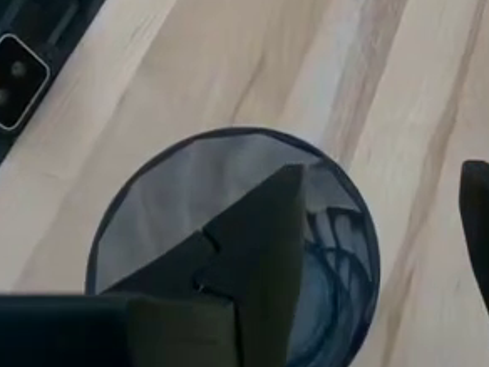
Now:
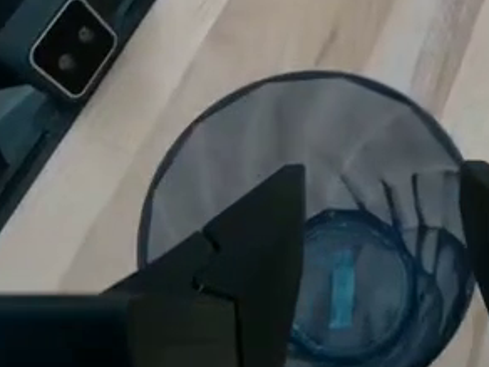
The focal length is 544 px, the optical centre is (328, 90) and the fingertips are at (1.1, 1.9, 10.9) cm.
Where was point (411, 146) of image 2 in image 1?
[322, 187]
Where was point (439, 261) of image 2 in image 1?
[351, 280]
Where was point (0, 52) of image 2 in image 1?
out of view
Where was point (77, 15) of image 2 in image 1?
[10, 51]
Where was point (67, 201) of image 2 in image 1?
[6, 231]
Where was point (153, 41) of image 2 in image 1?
[85, 69]
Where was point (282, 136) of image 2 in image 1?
[218, 177]
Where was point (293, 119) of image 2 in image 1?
[226, 164]
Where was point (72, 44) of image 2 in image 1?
[5, 79]
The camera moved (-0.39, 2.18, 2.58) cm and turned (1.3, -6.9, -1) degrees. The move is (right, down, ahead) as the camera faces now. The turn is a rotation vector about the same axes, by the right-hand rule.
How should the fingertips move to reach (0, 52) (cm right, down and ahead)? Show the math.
Match in image 1: out of view, so can't triangulate
Depth by eye ≈ 26.3 cm
Right of the camera = (x − centre x) × depth ÷ focal length = (0 − 328) × 26.3 ÷ 544 = -15.9 cm
Down from the camera = (y − centre y) × depth ÷ focal length = (52 − 90) × 26.3 ÷ 544 = -1.8 cm
From the fingertips = (right, down, depth) − fingertips = (-15.9, -1.8, 26.3) − (1.1, 1.9, 10.9) = (-17.0, -3.7, 15.4) cm
Would closing now pinch that exact spot? no
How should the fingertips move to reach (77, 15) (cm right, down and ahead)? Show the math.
Match in image 1: (10, 51)
Lens distortion: small
With the camera's turn undone = (10, 51) rotated by (-1.3, 6.9, 1) degrees = (93, 61)
Shift in y = 61 − 15 = 46 px
Pixels from centre = 61 − 90 = -29 px
Depth = (focal length × move down − pixels from centre × move ahead) ÷ shift = (544 × 2.18 − (-29) × 2.58) ÷ 46 = (1185.92 − (-74.82)) ÷ 46 = 1260.74 ÷ 46 = 27.4 cm
Right of the camera = (x − centre x) × depth ÷ focal length = (77 − 328) × 27.4 ÷ 544 = -12.6 cm
Down from the camera = (y − centre y) × depth ÷ focal length = (15 − 90) × 27.4 ÷ 544 = -3.8 cm
From the fingertips = (right, down, depth) − fingertips = (-12.6, -3.8, 27.4) − (1.1, 1.9, 10.9) = (-13.7, -5.7, 16.5) cm
Would closing now pinch that exact spot? no
